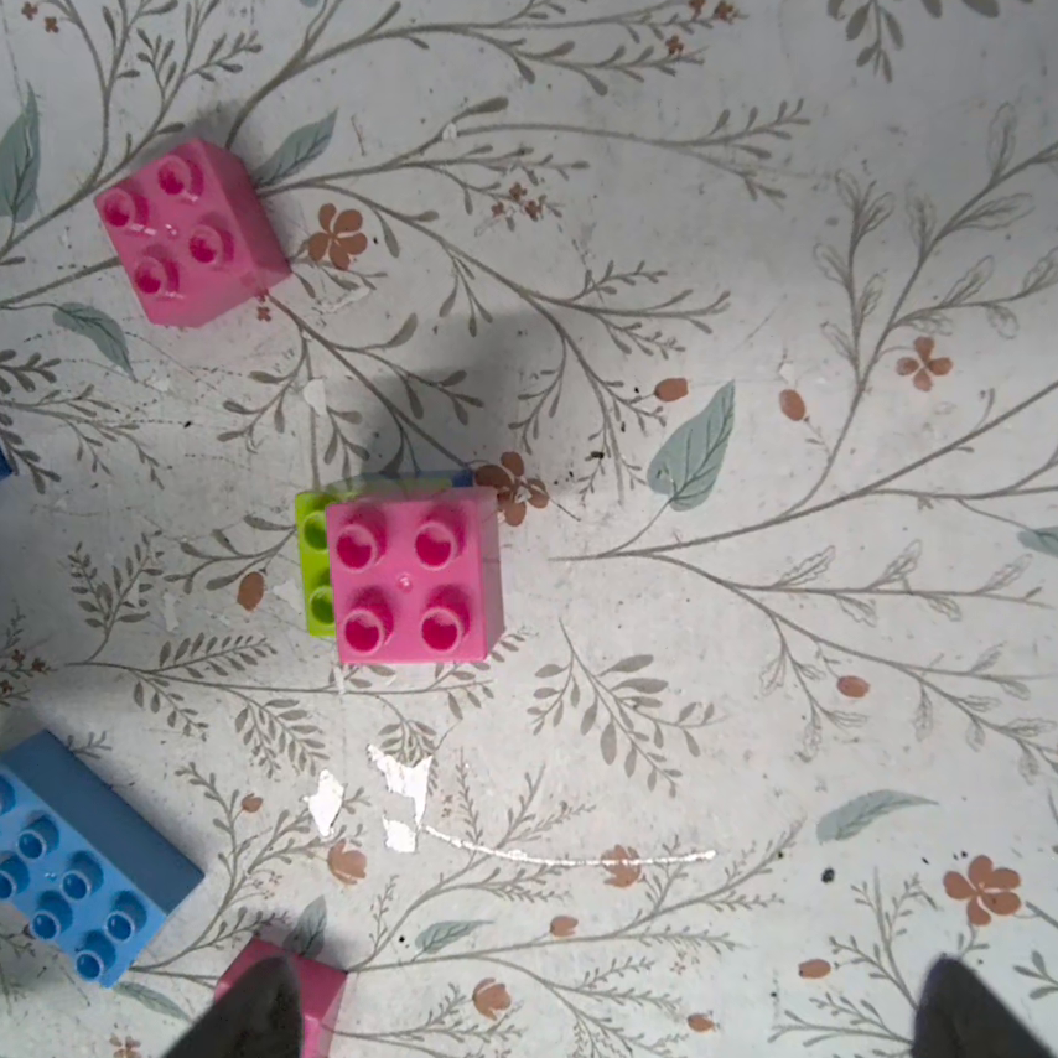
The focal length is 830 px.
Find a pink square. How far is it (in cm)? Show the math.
Position in the image: (185, 221)
Endpoints: (124, 269), (257, 200)
Span in pixels = sqrt((257 - 124)^2 + (269 - 200)^2) = 150 px
Real span: about 3.5 cm
Distance = focal length * real span / span in pixels = 830 * 3.5 / 150 = 19.4 cm
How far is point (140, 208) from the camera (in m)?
0.201
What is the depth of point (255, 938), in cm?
25.4
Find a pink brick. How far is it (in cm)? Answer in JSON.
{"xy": [333, 980], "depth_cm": 25.0}
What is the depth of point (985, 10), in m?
0.194
